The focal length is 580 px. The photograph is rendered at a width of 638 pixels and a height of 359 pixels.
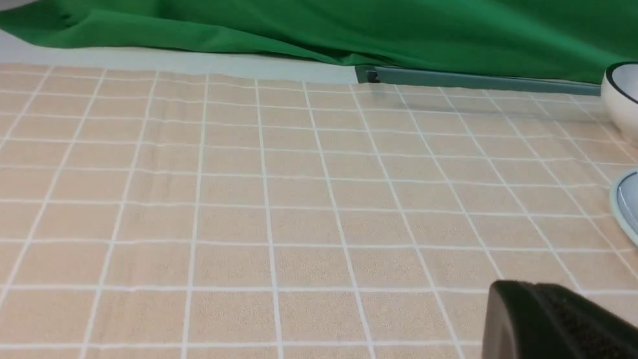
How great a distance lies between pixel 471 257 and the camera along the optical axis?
0.38m

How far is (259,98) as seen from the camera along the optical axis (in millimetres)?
531

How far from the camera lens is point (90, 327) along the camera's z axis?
0.959 feet

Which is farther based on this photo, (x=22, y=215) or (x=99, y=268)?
(x=22, y=215)

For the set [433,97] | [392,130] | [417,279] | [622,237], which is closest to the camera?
[417,279]

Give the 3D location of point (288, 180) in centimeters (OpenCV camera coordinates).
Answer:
(-2.2, 0.1, 42.6)

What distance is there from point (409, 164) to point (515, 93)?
0.711 feet

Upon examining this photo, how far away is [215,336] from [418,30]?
43.8 cm

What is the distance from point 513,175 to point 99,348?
33.5 cm

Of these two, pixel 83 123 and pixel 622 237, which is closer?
pixel 622 237

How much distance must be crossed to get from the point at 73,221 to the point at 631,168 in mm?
448

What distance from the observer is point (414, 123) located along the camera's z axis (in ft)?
1.74

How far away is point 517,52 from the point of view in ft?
2.12

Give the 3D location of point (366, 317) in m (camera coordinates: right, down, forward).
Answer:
(0.026, 0.076, 0.322)

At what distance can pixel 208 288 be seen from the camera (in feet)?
1.07

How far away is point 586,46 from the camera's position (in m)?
0.65

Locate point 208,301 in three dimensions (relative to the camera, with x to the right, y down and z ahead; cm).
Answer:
(-6.0, 6.6, 31.7)

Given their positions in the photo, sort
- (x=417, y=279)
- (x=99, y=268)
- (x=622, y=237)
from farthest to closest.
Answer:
(x=622, y=237), (x=417, y=279), (x=99, y=268)

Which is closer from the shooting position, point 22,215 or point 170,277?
point 170,277

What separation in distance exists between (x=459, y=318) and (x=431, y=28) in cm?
38.4

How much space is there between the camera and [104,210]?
37.0 centimetres

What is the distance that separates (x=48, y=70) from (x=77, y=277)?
0.911 feet

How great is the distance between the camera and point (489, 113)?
0.57 metres
